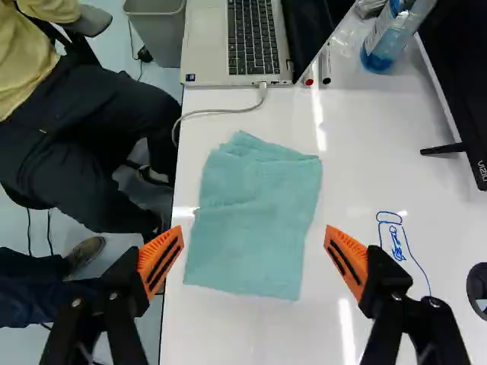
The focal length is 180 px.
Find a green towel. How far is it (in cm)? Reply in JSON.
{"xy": [255, 217], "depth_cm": 26.3}
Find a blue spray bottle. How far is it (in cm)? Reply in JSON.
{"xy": [387, 38], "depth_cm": 32.6}
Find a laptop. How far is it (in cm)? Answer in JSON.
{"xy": [239, 42], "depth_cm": 38.1}
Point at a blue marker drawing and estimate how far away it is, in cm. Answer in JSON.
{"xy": [396, 239], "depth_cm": 29.0}
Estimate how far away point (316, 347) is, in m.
0.24
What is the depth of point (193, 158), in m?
0.32
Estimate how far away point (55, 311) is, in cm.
54.4
